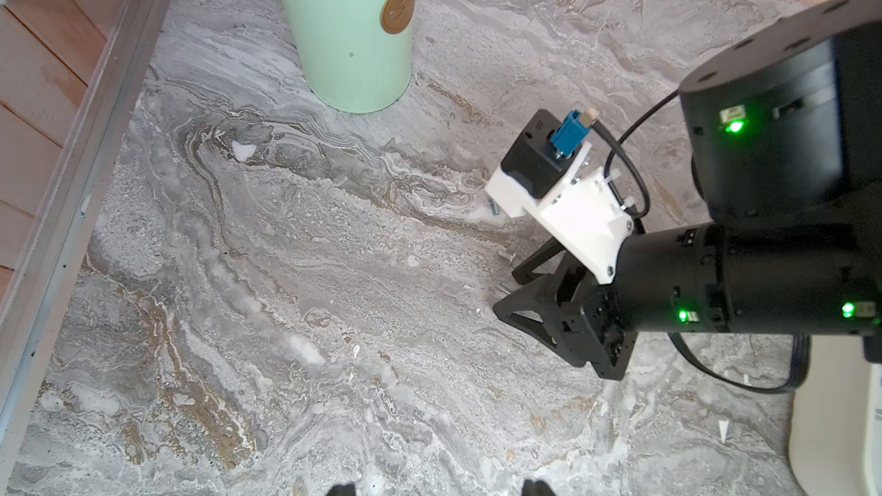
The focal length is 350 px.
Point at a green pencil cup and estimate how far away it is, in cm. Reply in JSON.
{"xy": [347, 9], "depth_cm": 24.5}
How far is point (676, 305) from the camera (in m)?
0.18
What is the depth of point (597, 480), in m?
0.29
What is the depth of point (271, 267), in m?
0.30
